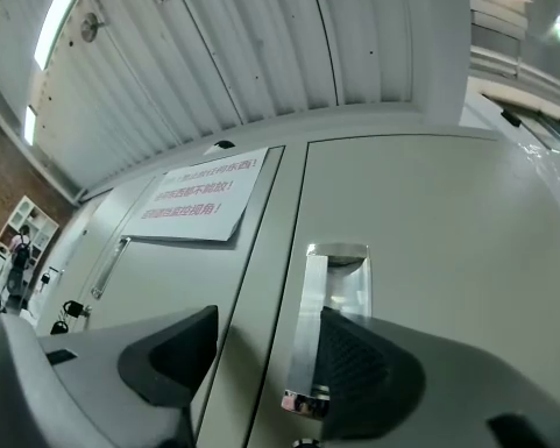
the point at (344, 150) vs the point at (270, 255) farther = The point at (344, 150)
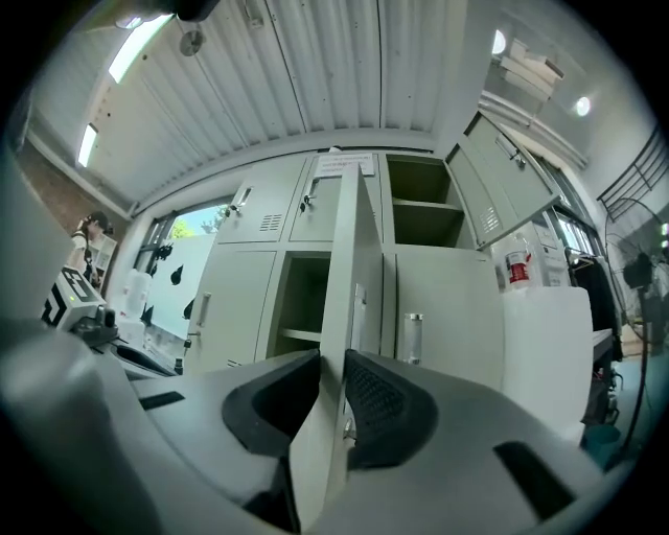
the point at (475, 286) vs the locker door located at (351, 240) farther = The point at (475, 286)
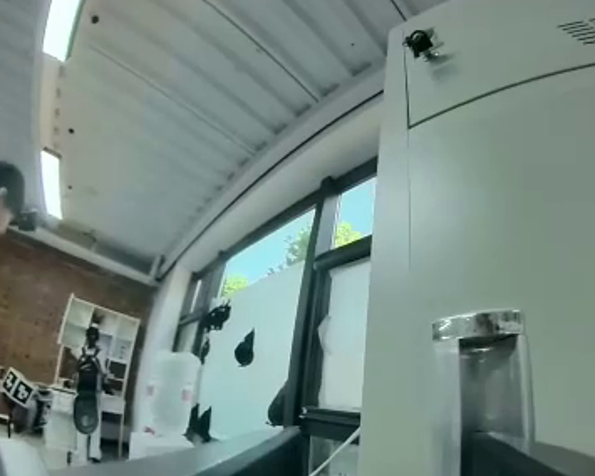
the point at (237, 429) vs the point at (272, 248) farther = The point at (272, 248)
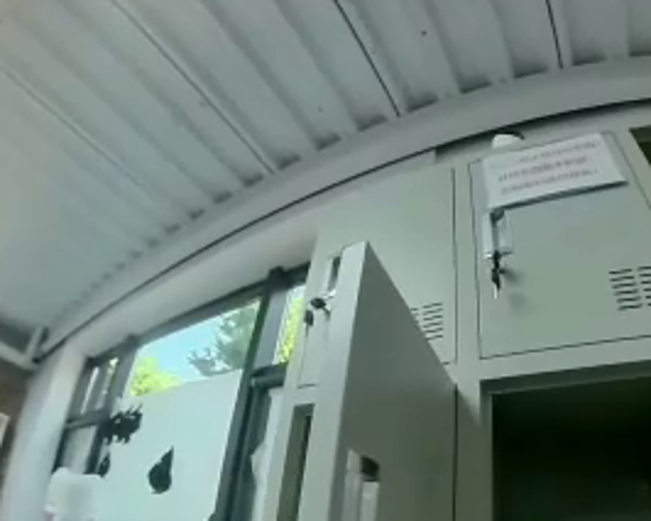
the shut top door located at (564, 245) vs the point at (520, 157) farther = The point at (520, 157)
